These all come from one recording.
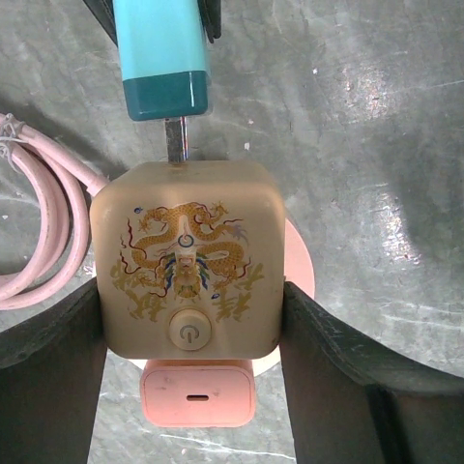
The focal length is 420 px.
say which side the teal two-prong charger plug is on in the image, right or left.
Left

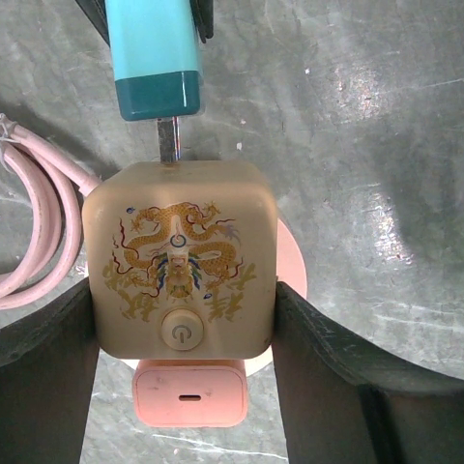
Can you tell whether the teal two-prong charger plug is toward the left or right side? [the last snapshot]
Left

